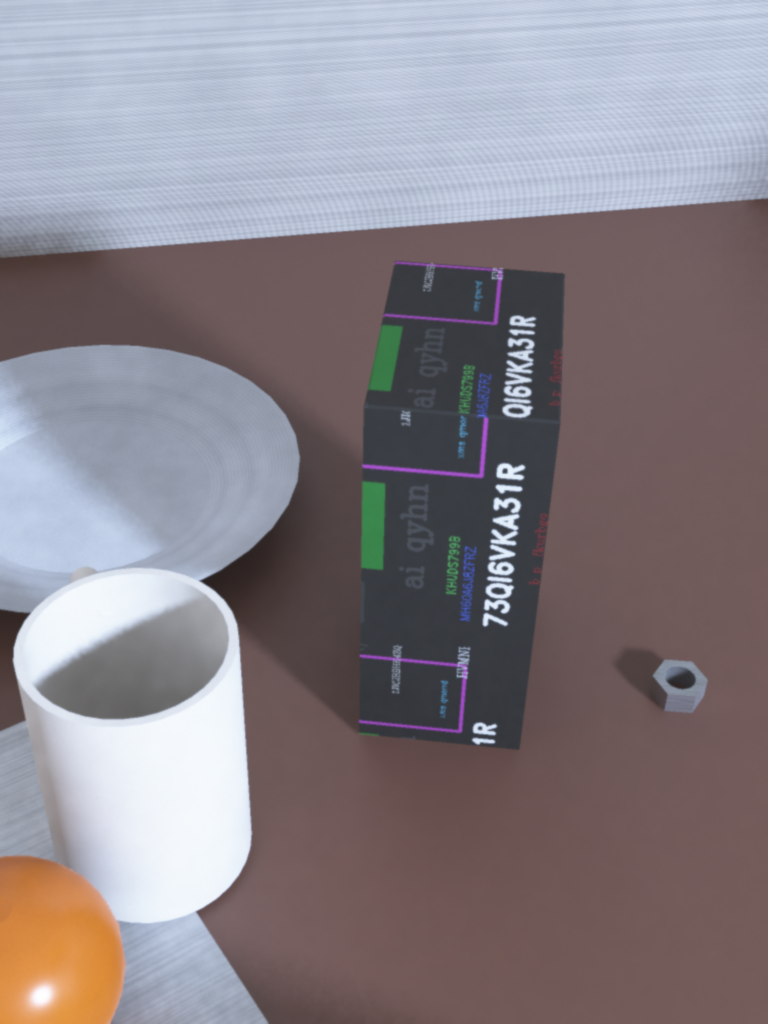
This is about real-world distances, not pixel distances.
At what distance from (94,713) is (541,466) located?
0.605 ft

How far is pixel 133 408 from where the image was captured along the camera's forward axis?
27.97 inches

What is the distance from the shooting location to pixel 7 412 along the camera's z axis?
70.0 centimetres

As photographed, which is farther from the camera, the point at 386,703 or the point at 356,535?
the point at 356,535

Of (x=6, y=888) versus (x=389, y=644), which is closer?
(x=6, y=888)

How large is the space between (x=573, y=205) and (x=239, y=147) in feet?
0.709

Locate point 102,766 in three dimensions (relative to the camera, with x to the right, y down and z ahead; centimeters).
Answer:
(-8.7, 7.9, 43.4)

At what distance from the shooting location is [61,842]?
1.561ft

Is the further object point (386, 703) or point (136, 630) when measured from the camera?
point (386, 703)

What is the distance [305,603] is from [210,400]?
0.142 metres

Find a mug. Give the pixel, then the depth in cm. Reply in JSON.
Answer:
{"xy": [149, 773], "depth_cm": 43.7}

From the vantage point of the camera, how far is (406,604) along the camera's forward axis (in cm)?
50.9

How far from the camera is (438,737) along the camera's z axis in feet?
1.815

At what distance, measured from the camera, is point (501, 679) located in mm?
528

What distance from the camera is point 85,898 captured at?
0.431m

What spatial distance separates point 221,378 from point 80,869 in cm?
30.2

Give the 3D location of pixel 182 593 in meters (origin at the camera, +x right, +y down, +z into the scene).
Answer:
(-0.068, 0.028, 0.475)

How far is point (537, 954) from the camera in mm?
484
